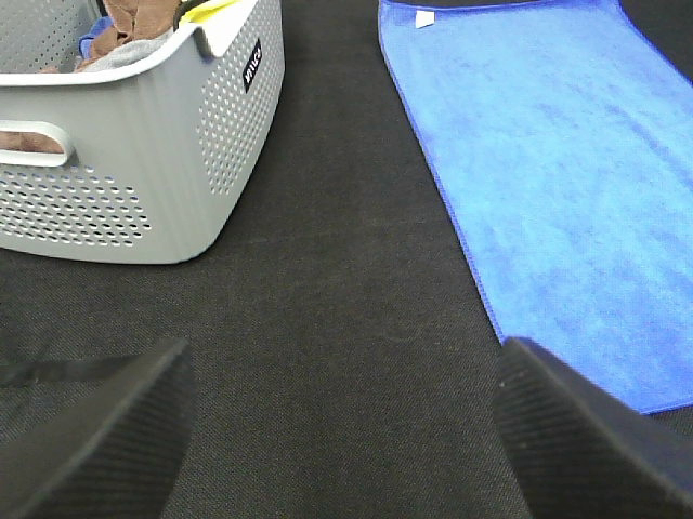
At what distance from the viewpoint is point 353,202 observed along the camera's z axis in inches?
19.62

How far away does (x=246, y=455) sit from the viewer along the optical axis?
34.7cm

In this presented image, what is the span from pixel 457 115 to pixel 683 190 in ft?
0.749

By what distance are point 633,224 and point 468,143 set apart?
17.2 cm

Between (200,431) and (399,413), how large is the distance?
133 millimetres

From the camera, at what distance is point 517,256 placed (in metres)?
0.455

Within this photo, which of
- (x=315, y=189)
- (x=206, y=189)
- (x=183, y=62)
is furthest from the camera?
(x=315, y=189)

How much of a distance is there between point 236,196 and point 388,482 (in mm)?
274

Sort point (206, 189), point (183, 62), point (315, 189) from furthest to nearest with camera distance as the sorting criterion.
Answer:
point (315, 189) → point (206, 189) → point (183, 62)

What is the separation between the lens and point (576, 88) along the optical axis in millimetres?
615

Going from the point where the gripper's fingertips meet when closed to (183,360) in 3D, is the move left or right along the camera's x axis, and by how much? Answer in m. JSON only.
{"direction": "left", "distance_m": 0.033}

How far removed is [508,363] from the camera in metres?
0.114

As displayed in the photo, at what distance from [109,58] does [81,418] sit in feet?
1.601

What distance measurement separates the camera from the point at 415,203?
0.497 m

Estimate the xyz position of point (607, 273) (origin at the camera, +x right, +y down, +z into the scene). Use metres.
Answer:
(0.217, 0.031, 0.444)

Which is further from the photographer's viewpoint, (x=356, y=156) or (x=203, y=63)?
(x=356, y=156)

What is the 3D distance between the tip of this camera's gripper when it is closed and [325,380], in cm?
27.1

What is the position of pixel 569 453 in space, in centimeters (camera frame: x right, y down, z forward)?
(3.7, 3.6, 8.9)

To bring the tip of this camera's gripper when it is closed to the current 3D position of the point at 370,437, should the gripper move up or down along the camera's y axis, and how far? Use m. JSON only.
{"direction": "down", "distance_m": 0.102}

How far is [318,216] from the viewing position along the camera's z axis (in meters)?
0.486

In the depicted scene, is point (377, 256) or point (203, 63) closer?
point (203, 63)

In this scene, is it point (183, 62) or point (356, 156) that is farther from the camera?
point (356, 156)

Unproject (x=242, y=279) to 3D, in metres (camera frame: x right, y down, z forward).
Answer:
(-0.084, 0.036, 0.440)

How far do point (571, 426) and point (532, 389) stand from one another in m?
0.014

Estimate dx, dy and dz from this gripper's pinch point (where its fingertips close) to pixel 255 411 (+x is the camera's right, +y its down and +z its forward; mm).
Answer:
(-61, 88, 246)

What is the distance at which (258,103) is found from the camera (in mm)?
505

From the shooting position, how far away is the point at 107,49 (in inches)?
21.01
